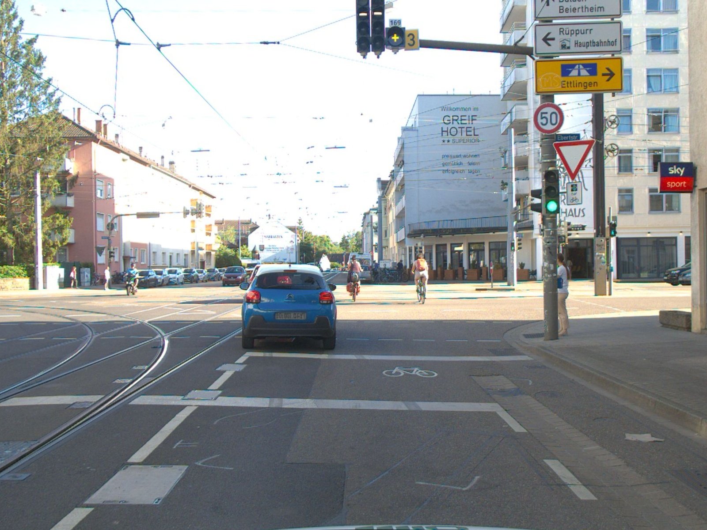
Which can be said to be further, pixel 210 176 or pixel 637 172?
pixel 637 172

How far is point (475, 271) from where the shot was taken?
56196mm

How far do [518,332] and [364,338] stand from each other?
12.2 feet

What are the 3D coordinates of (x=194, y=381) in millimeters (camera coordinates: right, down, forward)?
(-2075, 1455, 9385)

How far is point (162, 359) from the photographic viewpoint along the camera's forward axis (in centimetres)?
1206

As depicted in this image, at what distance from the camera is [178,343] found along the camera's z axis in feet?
45.6

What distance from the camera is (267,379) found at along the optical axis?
968cm

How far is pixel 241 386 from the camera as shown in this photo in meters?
9.25

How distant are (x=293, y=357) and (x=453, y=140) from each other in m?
55.0

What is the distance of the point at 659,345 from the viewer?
1195 centimetres

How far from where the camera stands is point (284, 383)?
31.1ft

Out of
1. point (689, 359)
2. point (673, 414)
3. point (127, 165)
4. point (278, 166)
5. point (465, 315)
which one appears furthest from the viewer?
point (127, 165)

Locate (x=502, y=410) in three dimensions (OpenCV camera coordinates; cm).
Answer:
(164, 153, 781)

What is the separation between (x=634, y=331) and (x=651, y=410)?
24.0 feet

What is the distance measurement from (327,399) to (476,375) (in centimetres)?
288

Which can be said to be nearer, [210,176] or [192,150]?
[210,176]

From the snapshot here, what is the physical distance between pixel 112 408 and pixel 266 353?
4687 millimetres

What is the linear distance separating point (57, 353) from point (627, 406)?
9.51 metres

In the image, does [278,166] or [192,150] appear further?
[192,150]

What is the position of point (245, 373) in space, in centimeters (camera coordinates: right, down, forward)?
(-154, 148, 1030)

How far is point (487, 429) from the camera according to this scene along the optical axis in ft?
22.7

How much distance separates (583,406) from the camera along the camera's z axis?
787cm

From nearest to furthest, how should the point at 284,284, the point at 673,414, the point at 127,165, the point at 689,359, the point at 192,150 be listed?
the point at 673,414 → the point at 689,359 → the point at 284,284 → the point at 192,150 → the point at 127,165
